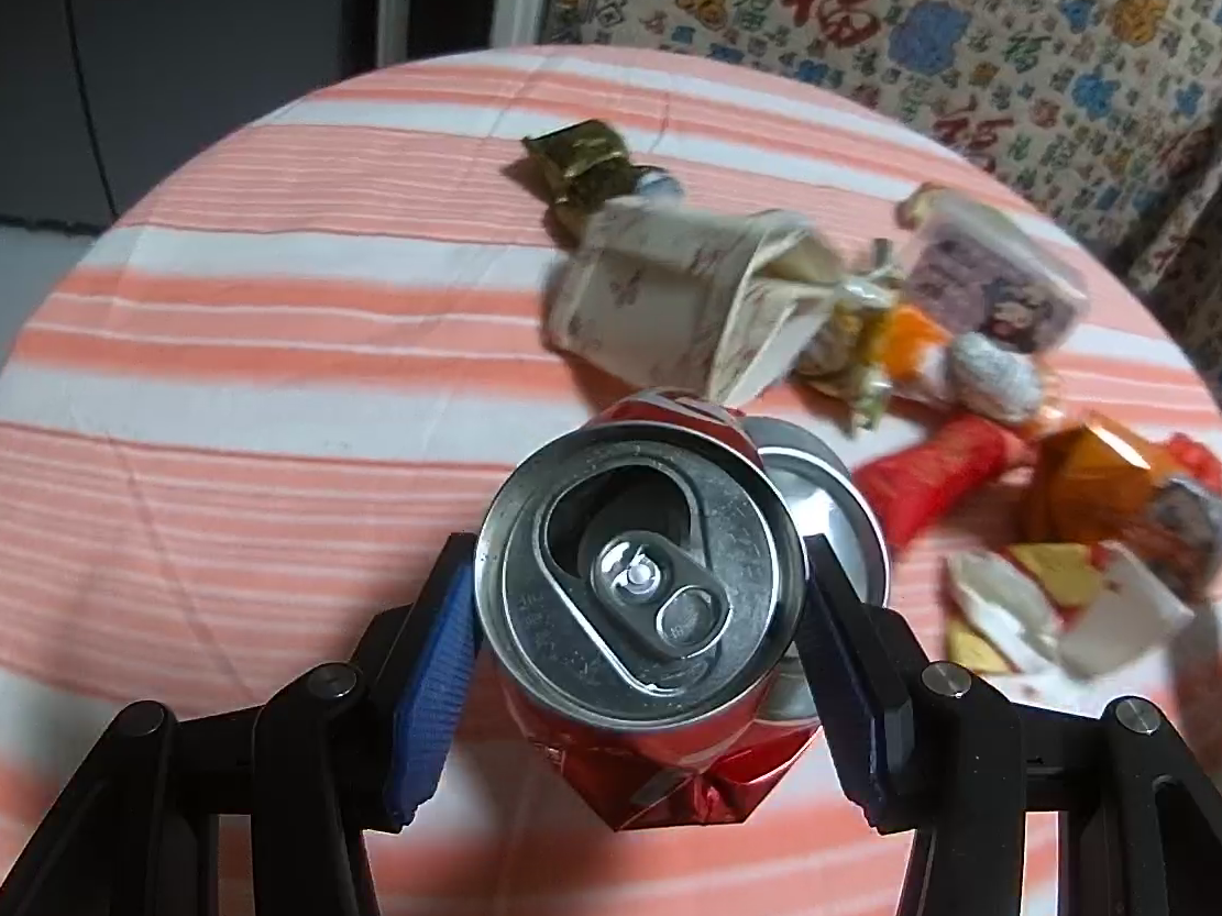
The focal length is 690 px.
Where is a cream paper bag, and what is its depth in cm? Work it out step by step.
Location: (673, 295)
Endpoints: (567, 268), (823, 322)
Span in the image = √((823 − 567)² + (322 − 268)²) = 262 px
True span ≈ 8.3 cm
Depth = focal length × true span / span in the image = 690 × 8.3 / 262 = 21.9 cm
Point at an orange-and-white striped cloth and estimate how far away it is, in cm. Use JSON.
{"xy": [233, 443], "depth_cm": 18.8}
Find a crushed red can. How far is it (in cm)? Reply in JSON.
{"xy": [642, 552], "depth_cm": 10.2}
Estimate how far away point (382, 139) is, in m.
0.303
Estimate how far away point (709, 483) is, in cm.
11.1
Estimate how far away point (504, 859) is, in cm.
13.4
